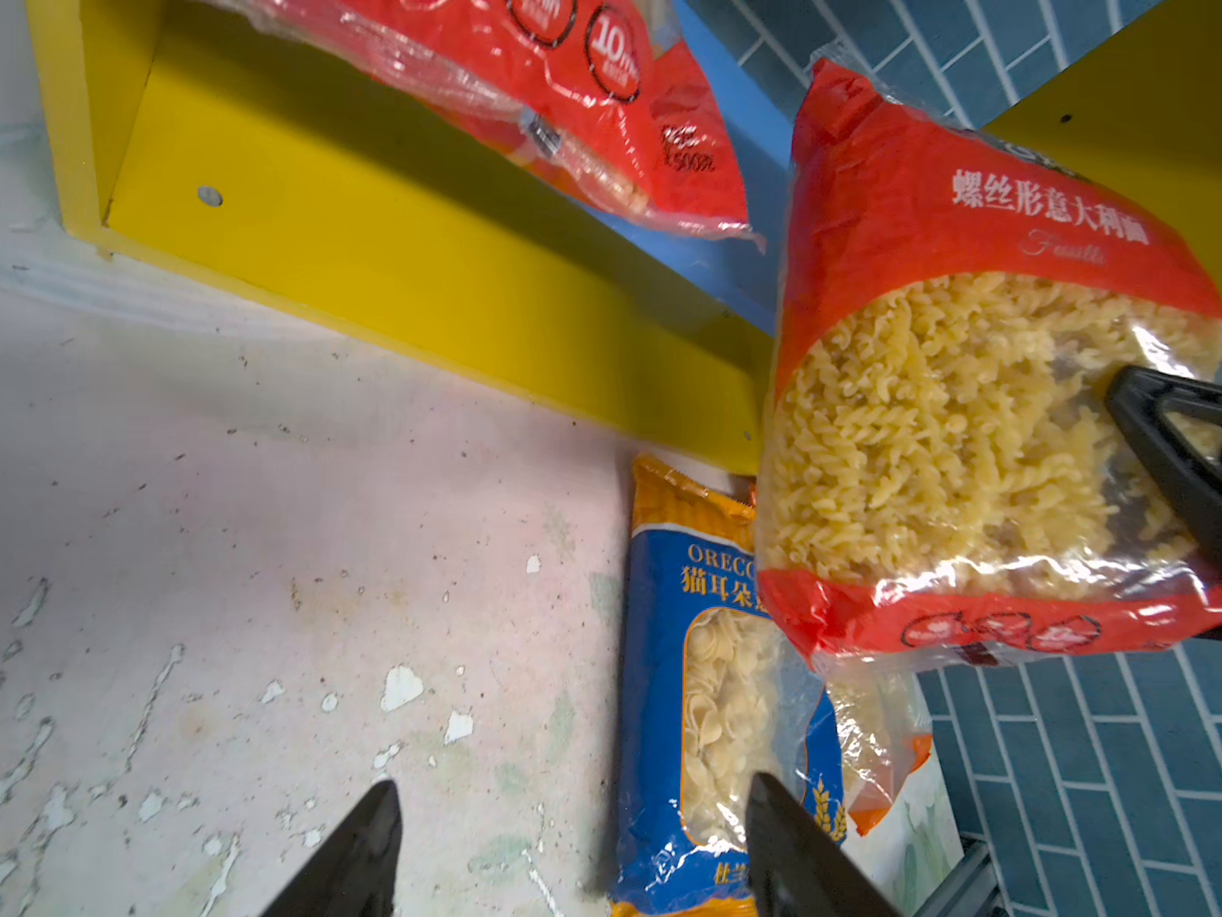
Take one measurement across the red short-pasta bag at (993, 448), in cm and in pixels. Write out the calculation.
True size ~ 17.4 cm
Endpoints: (984, 137), (999, 644)
Apparent size = sqrt((999 - 984)**2 + (644 - 137)**2) = 507 px
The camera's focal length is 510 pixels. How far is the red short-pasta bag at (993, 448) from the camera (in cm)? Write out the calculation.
Distance from the camera = focal length * true size / apparent size = 510 * 17.4 / 507 = 17.5 cm
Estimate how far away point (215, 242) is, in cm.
23.5
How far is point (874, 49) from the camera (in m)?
0.493
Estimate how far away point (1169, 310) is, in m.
0.173
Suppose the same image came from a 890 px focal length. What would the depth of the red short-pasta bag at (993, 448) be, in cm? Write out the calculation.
Distance from the camera = focal length * true size / apparent size = 890 * 17.4 / 507 = 30.5 cm
